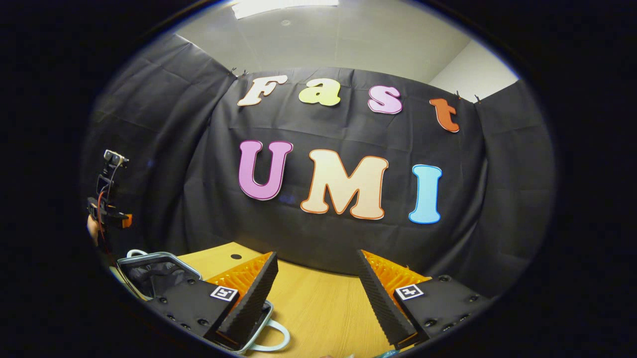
What's farther from the viewpoint: the wooden table at (319, 303) or the surface at (215, 204)?
(A) the wooden table at (319, 303)
(B) the surface at (215, 204)
(B) the surface at (215, 204)

Does the surface at (276, 97) appear closer to the camera than the surface at (407, 237) in this picture?
(A) No
(B) Yes
(A) No

Who's farther from the camera here, the surface at (365, 73) or the surface at (445, 126)?
(A) the surface at (365, 73)
(B) the surface at (445, 126)
(A) the surface at (365, 73)

Is the separation between the surface at (235, 286) and the camera under 200 millimetres?
(A) Yes
(B) No
(A) Yes

How much distance separates the camera from the surface at (281, 149)?
(A) 712 millimetres
(B) 325 millimetres
(C) 1557 millimetres
(D) 149 millimetres
(A) 712 millimetres

Distance, the surface at (215, 204) to the wooden table at (319, 303)?
(A) 530 millimetres
(B) 1095 millimetres
(C) 762 millimetres
(D) 1575 millimetres
(C) 762 millimetres

Next, the distance between the surface at (445, 126) and the surface at (235, 286).
(A) 2741 millimetres
(B) 4355 millimetres
(C) 1085 millimetres
(D) 1725 millimetres
(C) 1085 millimetres

